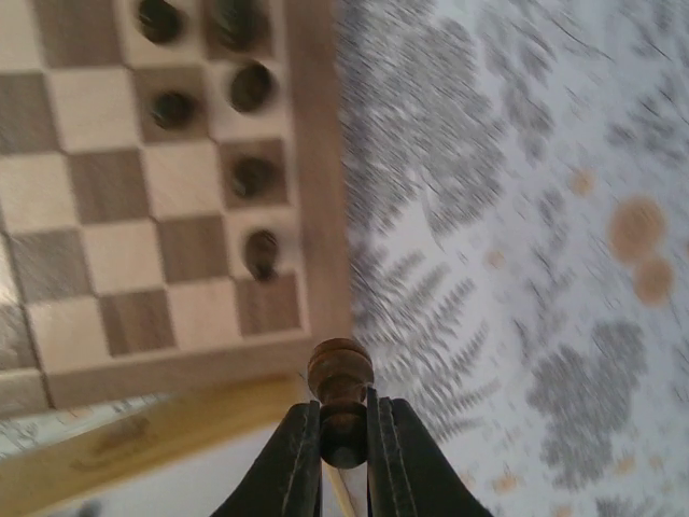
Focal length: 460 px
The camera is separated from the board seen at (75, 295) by twenty centimetres.
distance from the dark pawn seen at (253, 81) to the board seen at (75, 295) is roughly twelve centimetres
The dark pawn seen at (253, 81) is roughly two centimetres across.
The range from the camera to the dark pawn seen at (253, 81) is eighteen centimetres.
